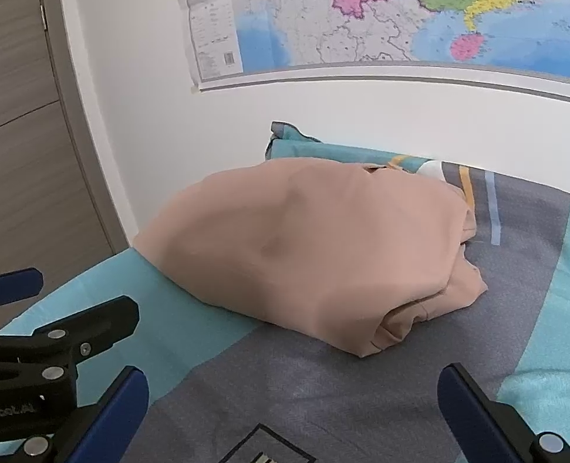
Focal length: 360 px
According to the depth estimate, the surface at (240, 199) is 37.0 centimetres from the camera.
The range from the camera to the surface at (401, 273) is 21.0 centimetres.
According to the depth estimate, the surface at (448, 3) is 28.3 centimetres from the camera.
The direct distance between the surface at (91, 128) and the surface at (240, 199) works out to 105.0 centimetres.
